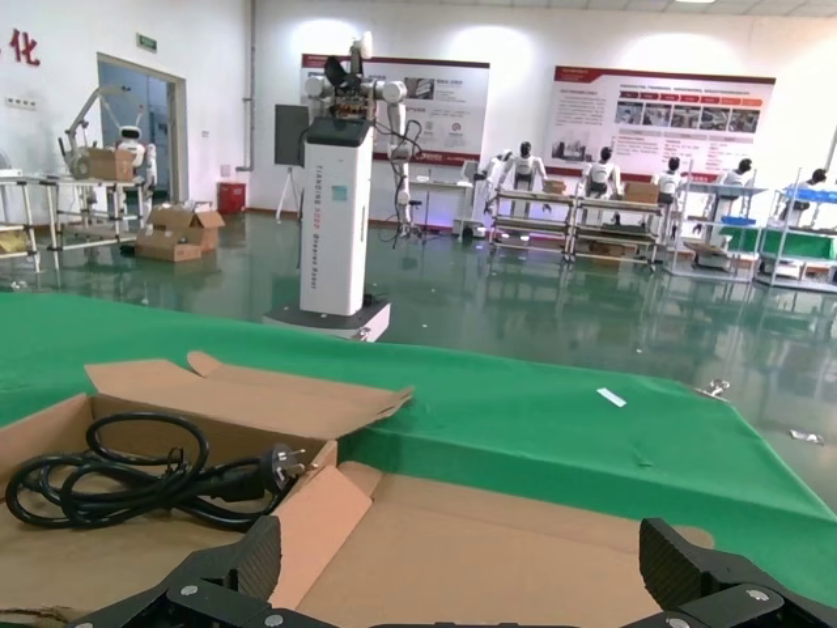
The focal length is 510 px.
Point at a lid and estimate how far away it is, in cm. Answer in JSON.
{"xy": [277, 402], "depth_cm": 57.4}
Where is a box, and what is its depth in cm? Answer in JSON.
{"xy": [637, 192], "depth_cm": 570.6}
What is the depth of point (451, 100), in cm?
628.8
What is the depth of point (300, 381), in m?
0.67
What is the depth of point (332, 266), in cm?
258.9
